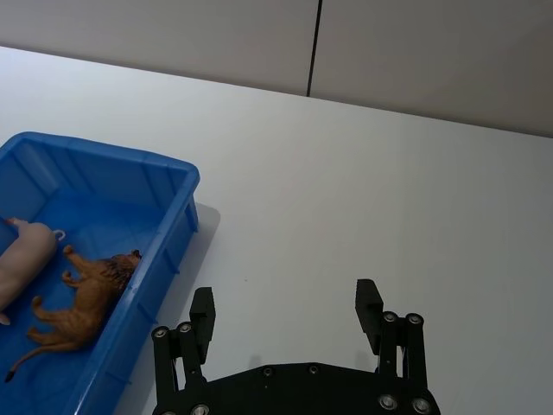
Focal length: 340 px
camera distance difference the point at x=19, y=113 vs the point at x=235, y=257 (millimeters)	111
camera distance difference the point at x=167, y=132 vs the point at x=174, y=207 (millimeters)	153
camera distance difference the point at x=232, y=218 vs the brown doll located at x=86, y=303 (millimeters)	87
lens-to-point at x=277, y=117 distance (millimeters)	444
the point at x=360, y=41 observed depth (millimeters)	410
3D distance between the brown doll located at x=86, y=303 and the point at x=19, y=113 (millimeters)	319
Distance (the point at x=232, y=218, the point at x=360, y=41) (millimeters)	265
